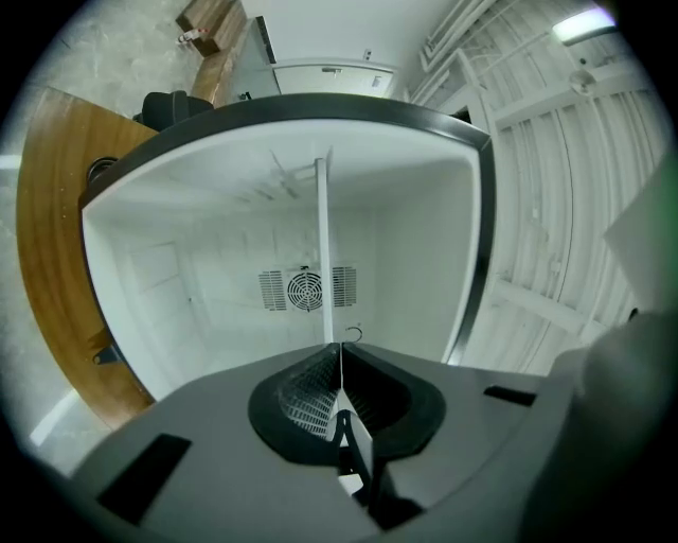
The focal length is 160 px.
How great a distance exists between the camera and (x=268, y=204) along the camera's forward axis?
9.25 inches

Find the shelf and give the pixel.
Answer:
(322,256)

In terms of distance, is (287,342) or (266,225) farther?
(287,342)

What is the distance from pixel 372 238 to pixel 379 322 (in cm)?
17.6

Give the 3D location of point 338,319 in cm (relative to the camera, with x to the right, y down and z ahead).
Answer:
(-0.3, 10.6, 32.8)

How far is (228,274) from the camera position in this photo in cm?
27.8

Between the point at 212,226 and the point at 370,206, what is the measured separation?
295 millimetres

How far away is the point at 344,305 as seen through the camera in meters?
0.320

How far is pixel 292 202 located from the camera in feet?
0.786

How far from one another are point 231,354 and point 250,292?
191mm

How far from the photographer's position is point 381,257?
0.938 feet

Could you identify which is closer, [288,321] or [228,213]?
[228,213]

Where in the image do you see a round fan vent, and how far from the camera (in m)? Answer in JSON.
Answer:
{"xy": [306, 288], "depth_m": 0.301}

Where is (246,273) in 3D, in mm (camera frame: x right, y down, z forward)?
(-180, 7, 282)

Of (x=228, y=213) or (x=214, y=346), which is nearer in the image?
(x=228, y=213)

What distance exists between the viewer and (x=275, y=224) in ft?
0.866

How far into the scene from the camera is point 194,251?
0.256 metres

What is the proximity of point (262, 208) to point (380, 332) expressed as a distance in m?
0.335

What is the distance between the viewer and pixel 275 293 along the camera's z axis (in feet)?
0.977
